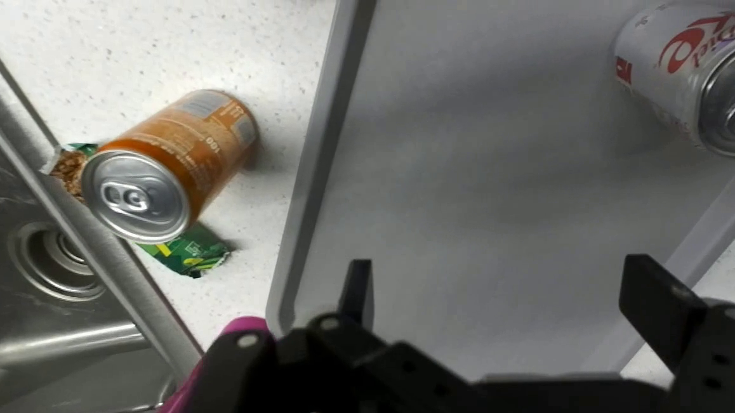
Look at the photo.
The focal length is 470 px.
how big is the orange can lengthwise
A: 4.3 inches
B: 2.9 inches
A
Find which of the orange can and the green snack wrapper lies farther from the camera.
A: the green snack wrapper
B: the orange can
A
Work out how far the grey tray is from the camera's viewpoint.
A: 13.2 inches
B: 19.3 inches
A
